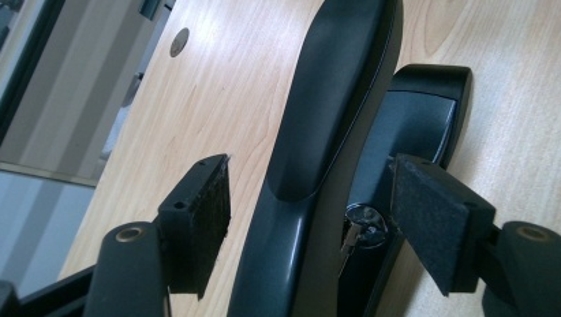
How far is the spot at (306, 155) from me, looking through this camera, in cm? 11.1 cm
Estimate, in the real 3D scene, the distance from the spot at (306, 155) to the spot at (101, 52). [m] 1.510 m
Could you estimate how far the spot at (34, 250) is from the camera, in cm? 120.8 cm
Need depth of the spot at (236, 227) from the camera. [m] 0.262 m
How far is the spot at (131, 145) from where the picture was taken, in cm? 45.6 cm
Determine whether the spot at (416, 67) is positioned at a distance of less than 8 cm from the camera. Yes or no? no
